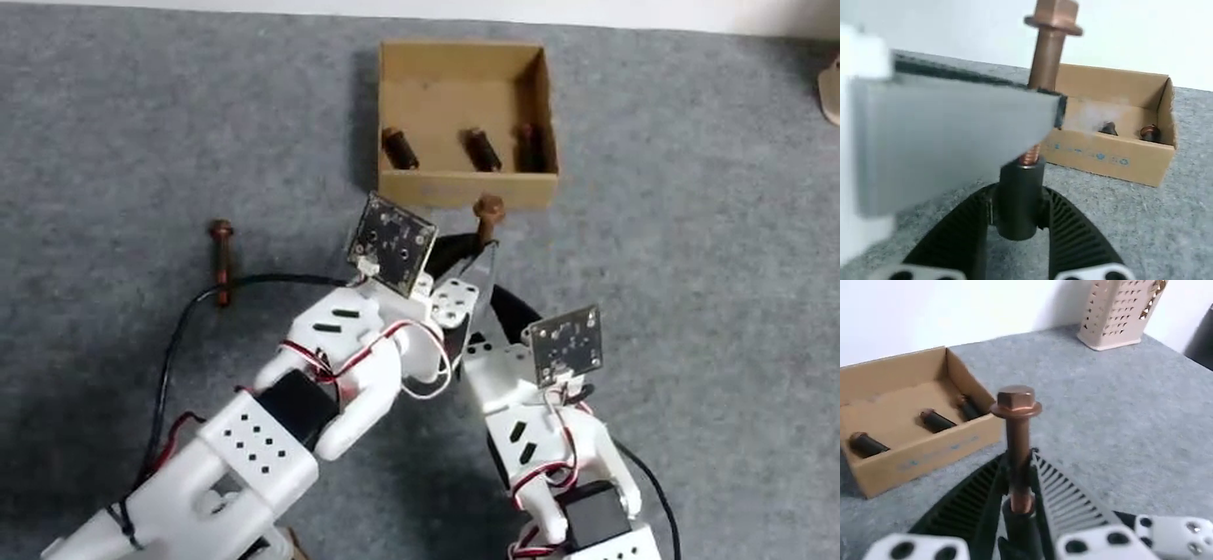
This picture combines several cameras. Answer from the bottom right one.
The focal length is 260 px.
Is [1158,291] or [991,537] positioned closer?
[991,537]

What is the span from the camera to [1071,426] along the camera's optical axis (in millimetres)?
364

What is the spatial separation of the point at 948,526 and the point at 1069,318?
23.39 inches

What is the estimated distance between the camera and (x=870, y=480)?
233 millimetres

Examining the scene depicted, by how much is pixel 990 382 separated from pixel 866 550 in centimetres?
26.4

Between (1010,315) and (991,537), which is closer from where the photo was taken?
(991,537)

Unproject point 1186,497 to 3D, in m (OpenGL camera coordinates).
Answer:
(0.187, -0.091, -0.307)

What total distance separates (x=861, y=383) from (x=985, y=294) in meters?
0.246

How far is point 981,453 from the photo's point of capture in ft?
1.015

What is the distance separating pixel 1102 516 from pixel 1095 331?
0.495 metres

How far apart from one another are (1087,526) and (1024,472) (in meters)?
0.044

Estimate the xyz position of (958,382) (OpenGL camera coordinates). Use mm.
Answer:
(-98, 53, -378)

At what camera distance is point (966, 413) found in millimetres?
339

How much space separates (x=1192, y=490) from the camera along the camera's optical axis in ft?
1.036

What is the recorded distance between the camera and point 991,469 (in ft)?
0.380

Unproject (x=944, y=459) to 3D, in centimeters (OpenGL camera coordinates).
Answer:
(-8.8, -4.4, -28.2)

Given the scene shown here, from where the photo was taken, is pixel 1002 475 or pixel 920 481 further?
pixel 920 481

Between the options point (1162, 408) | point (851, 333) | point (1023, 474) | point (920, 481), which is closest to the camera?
point (1023, 474)

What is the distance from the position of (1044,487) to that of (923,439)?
7.13 inches

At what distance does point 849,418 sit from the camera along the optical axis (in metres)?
0.317

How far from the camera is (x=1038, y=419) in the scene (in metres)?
0.364

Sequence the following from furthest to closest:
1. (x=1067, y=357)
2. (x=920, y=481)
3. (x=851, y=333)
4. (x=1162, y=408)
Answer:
1. (x=1067, y=357)
2. (x=1162, y=408)
3. (x=851, y=333)
4. (x=920, y=481)

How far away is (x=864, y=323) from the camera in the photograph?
14.64 inches
